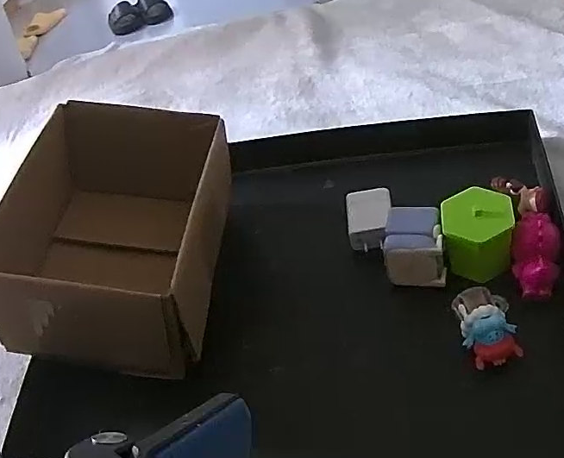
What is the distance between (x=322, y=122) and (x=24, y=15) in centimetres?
278.8

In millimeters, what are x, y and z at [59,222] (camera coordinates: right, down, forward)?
(-205, -6, 562)

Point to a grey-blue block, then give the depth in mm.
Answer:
(414, 243), 452 mm

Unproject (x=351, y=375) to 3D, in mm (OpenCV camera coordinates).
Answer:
(46, 101, 436)

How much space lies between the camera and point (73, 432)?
454 millimetres

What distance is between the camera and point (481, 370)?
0.41 meters

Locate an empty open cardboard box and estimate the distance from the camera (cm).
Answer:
[110,237], 55.2 cm

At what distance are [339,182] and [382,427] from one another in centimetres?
25.6

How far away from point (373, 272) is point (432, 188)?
10.6cm

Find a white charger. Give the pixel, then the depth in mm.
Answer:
(369,217), 516 mm

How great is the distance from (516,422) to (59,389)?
346mm

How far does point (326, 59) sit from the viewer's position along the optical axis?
2.608ft

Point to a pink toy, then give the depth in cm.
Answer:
(537, 254), 43.1 cm

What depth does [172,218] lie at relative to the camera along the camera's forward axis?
56.6 centimetres

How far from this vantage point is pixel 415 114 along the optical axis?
653 mm

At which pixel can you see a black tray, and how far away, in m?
(352, 453), 0.392 m

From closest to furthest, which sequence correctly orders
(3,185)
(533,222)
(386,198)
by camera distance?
1. (533,222)
2. (386,198)
3. (3,185)

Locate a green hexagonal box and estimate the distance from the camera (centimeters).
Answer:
(479, 233), 43.6 centimeters

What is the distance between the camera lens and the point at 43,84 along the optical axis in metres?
1.01

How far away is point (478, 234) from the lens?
0.44m

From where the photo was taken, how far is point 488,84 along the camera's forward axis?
0.66 metres

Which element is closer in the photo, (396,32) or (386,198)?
(386,198)

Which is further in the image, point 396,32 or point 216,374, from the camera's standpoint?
point 396,32
